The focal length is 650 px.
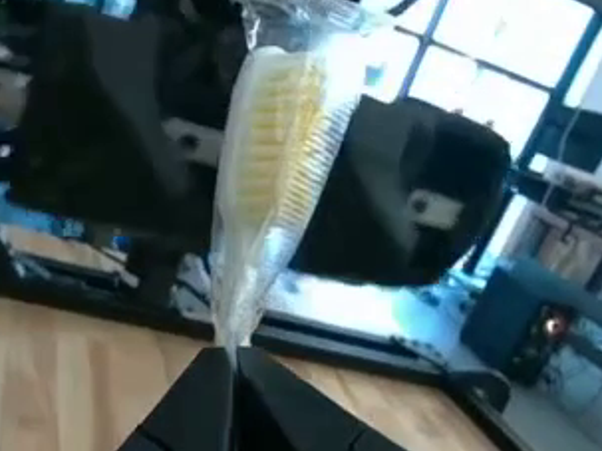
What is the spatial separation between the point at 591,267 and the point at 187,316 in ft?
11.514

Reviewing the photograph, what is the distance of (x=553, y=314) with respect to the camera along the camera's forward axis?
137.48 inches

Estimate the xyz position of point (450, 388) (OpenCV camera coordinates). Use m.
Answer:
(0.162, 0.182, 0.751)

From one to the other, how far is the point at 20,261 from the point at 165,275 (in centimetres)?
13.7

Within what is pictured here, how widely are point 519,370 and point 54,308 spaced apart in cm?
327.9

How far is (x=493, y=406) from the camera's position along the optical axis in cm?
75.2

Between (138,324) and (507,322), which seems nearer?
(138,324)

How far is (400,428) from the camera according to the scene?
2.061 feet

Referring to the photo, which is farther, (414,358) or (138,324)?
(414,358)

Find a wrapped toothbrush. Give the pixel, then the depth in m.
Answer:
[275, 118], 0.110 m

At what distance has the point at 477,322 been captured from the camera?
368.7 cm

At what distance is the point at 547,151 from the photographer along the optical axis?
4.235 m

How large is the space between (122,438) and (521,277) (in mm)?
3441

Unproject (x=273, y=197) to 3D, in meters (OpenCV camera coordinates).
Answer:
(-0.005, -0.005, 0.109)

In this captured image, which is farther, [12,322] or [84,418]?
[12,322]

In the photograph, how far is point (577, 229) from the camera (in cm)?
385.2

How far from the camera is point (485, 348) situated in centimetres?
359.0

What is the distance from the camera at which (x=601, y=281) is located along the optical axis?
366.8 centimetres
